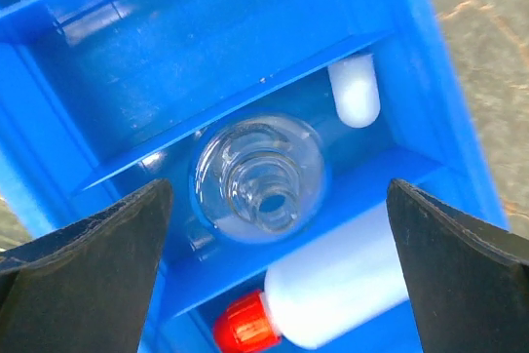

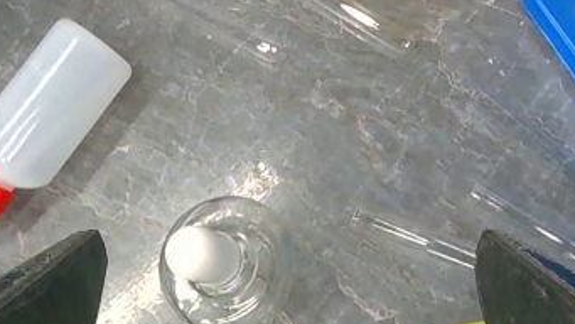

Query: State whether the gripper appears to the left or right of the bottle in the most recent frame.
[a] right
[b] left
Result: a
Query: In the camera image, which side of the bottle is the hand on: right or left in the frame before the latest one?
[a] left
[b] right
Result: a
